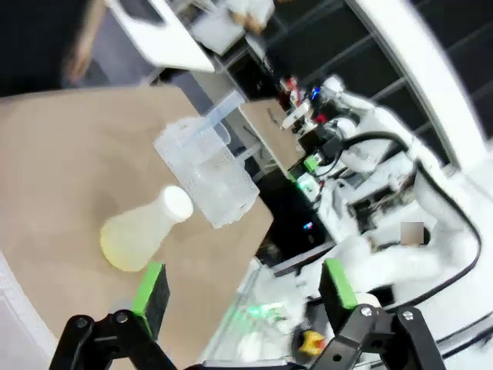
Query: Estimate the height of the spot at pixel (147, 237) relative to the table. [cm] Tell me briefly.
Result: Its height is 10.0 cm.
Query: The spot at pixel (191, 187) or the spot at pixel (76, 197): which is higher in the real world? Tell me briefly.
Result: It's the spot at pixel (191, 187).
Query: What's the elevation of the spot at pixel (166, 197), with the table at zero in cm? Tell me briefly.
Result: Its height is 16.9 cm.
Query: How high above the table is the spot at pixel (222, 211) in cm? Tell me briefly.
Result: Its height is 5.0 cm.
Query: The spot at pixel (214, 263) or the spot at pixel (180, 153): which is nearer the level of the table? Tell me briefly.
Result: The spot at pixel (214, 263) is lower.
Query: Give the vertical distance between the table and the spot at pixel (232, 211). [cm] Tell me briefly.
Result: It's 6.2 cm up.
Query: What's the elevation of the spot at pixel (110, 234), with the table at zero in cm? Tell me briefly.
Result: It's 3.4 cm up.
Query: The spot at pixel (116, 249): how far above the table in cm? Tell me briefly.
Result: Its height is 3.3 cm.
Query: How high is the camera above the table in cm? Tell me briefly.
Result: The camera is at 42.2 cm.
